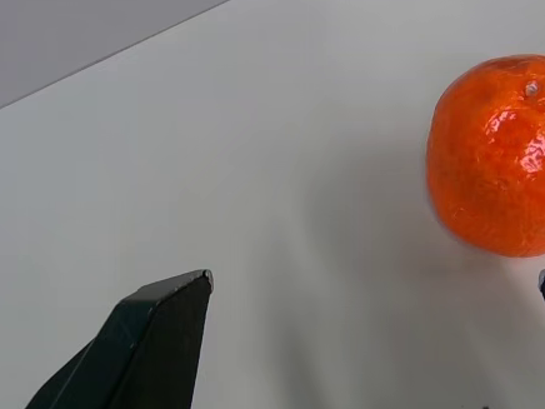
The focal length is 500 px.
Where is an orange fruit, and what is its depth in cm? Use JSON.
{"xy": [528, 130], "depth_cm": 15.3}
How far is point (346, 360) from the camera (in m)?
0.19
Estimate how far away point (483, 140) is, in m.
0.16
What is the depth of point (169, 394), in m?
0.08
